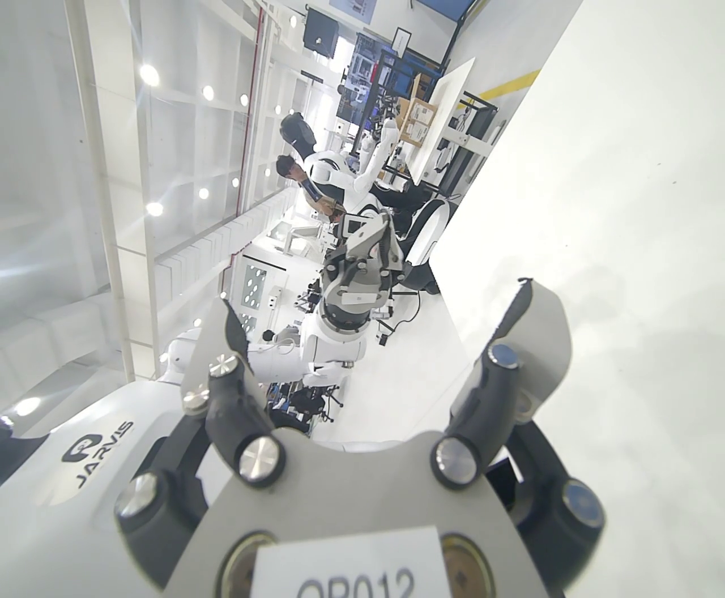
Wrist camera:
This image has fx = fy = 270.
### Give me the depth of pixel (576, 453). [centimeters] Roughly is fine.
21cm.

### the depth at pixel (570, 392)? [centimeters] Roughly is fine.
23cm.

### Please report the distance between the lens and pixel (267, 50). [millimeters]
4853mm.

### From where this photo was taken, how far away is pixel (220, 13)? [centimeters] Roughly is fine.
384cm.

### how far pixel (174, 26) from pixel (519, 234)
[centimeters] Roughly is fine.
530cm.

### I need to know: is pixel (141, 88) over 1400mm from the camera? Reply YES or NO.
YES.

